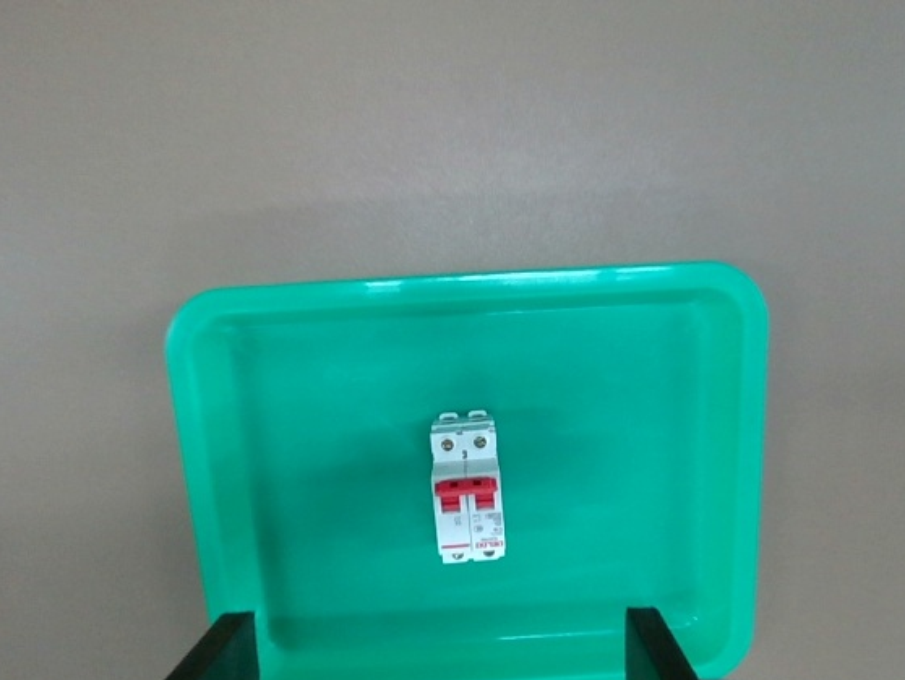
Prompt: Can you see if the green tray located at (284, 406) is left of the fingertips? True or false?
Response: true

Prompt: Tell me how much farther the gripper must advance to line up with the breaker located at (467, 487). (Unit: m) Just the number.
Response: 0.151

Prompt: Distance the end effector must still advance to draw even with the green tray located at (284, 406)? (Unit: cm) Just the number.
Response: 22.0

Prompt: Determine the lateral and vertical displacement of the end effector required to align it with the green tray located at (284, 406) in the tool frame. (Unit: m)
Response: left: 0.106; up: 0.026

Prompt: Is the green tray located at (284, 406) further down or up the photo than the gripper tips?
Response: up

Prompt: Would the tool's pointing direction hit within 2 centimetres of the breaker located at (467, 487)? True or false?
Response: true

